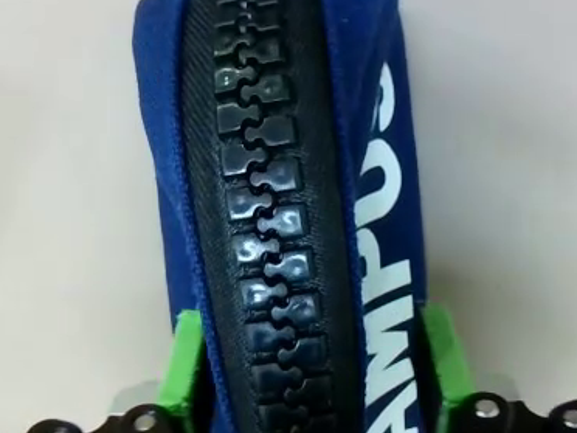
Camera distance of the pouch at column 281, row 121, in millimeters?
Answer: 98 millimeters.
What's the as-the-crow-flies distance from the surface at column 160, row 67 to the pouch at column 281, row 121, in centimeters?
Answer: 2.9 centimeters.
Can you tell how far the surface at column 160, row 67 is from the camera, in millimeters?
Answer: 107 millimeters.
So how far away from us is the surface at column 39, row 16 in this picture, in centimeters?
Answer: 18.4 centimeters.
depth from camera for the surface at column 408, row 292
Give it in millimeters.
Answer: 172 millimeters.
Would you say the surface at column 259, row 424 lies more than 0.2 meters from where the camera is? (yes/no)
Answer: No.
